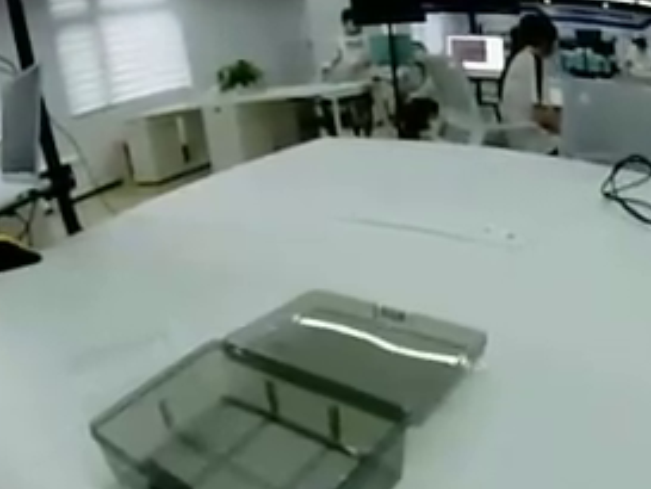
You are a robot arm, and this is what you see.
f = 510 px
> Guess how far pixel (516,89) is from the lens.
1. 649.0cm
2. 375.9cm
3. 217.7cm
3. 217.7cm
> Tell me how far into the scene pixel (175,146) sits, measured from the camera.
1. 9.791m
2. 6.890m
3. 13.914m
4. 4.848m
4. 4.848m
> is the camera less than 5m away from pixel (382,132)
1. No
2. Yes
2. Yes
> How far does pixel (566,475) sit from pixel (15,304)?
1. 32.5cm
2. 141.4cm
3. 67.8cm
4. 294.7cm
3. 67.8cm
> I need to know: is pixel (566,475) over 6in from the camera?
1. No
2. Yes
2. Yes
